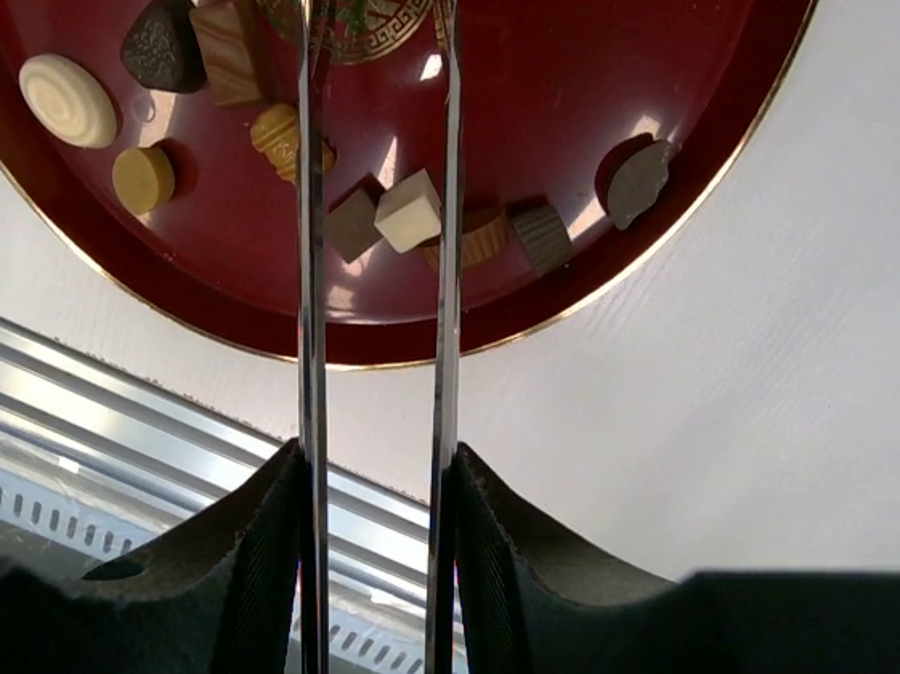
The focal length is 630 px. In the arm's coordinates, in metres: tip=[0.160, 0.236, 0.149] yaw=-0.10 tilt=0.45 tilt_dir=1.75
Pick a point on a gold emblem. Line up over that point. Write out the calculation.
Gold emblem: at (377, 21)
Where the gripper would land: (423, 285)
Gap right in the picture ≈ -0.019 m
Gap up in the picture ≈ 0.099 m
Picture right, in the arm's axes = (cos(yaw), sin(yaw)) = (cos(-0.10), sin(-0.10)) = (0.995, -0.100)
Picture up, in the arm's axes = (-sin(yaw), cos(yaw)) = (0.100, 0.995)
Move = gap right × picture right + gap up × picture up = -0.019 × (0.995, -0.100) + 0.099 × (0.100, 0.995) = (-0.009, 0.100) m
Target = tip + move = (0.160, 0.236) + (-0.009, 0.100) = (0.151, 0.336) m
Distance to move = √((-0.009)² + 0.100²) = 0.100 m
Lined up before the move (within 0.02 m)? 0.100 ≥ 0.02, so no
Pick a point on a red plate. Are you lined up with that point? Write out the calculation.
Red plate: at (573, 71)
Where the gripper would land: (423, 285)
Gap right in the picture ≈ 0.052 m
Gap up in the picture ≈ 0.083 m
Picture right, in the arm's axes = (cos(yaw), sin(yaw)) = (cos(-0.10), sin(-0.10)) = (0.995, -0.100)
Picture up, in the arm's axes = (-sin(yaw), cos(yaw)) = (0.100, 0.995)
Move = gap right × picture right + gap up × picture up = 0.052 × (0.995, -0.100) + 0.083 × (0.100, 0.995) = (0.060, 0.077) m
Target = tip + move = (0.160, 0.236) + (0.060, 0.077) = (0.220, 0.313) m
Distance to move = √(0.060² + 0.077²) = 0.098 m
Lined up (within 0.02 m)? 0.098 ≥ 0.02, so no
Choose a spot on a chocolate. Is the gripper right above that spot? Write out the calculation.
Chocolate: at (159, 55)
Where the gripper would land: (423, 285)
Gap right in the picture ≈ -0.095 m
Gap up in the picture ≈ 0.087 m
Picture right, in the arm's axes = (cos(yaw), sin(yaw)) = (cos(-0.10), sin(-0.10)) = (0.995, -0.100)
Picture up, in the arm's axes = (-sin(yaw), cos(yaw)) = (0.100, 0.995)
Move = gap right × picture right + gap up × picture up = -0.095 × (0.995, -0.100) + 0.087 × (0.100, 0.995) = (-0.086, 0.096) m
Target = tip + move = (0.160, 0.236) + (-0.086, 0.096) = (0.074, 0.332) m
Distance to move = √((-0.086)² + 0.096²) = 0.129 m
Lined up (within 0.02 m)? 0.129 ≥ 0.02, so no
